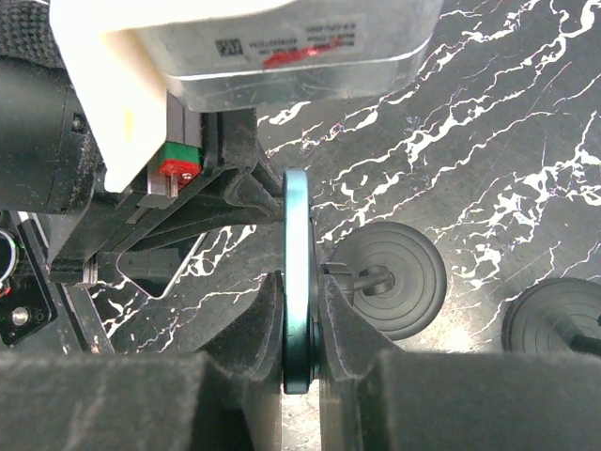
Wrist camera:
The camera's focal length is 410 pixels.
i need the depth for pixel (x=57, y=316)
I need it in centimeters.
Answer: That's 46.8 cm.
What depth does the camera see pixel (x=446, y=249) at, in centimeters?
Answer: Around 38.8 cm.
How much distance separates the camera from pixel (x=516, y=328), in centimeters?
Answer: Approximately 34.9 cm.
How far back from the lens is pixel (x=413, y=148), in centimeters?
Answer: Somewhere near 41.0 cm.
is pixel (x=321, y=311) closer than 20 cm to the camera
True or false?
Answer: True.
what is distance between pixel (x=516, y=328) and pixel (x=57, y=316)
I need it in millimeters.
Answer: They're about 483 mm apart.
